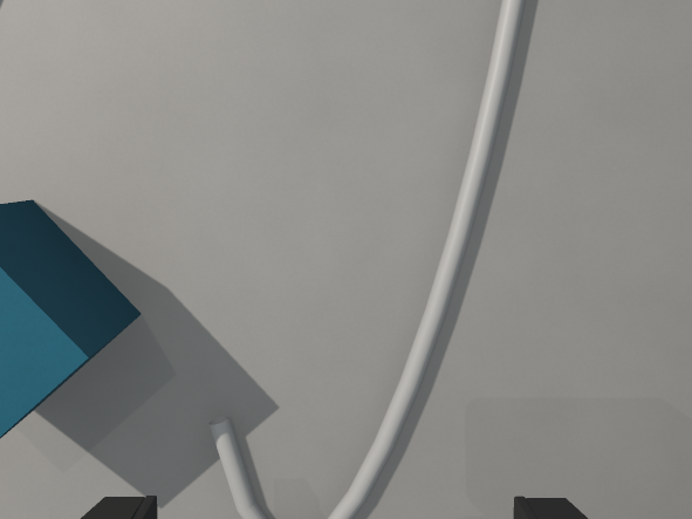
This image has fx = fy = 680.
What distance is the cube at 28,315 from the camera at?
A: 16.1 centimeters
B: 26.0 centimeters
A
Of the two, pixel 629,315 and pixel 24,312, which one is farther back?
A: pixel 24,312
B: pixel 629,315
B
What distance separates pixel 372,486 from the camera?
A: 6.8 centimeters
B: 22.0 centimeters
C: 12.2 centimeters
D: 39.6 centimeters
B
Estimate the distance from the camera to pixel 610,195.
A: 97.2 centimeters
B: 9.6 centimeters
C: 44.9 centimeters
D: 20.8 centimeters
D
